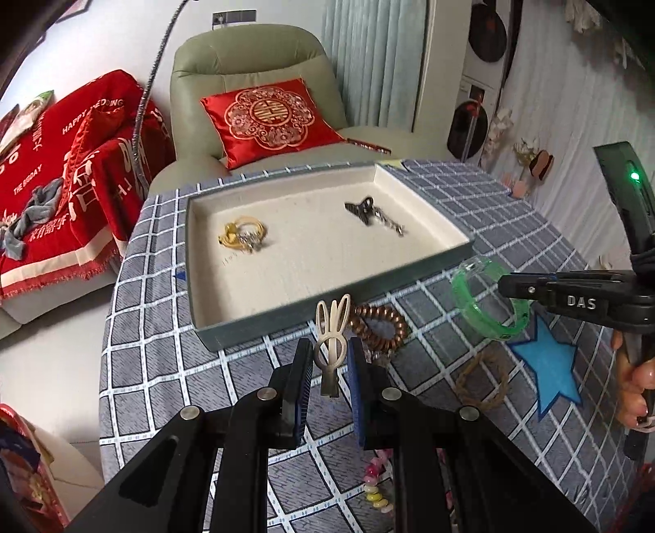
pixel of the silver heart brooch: Not visible.
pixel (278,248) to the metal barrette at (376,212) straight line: 14 centimetres.
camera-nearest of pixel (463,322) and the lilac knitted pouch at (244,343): Not in view.
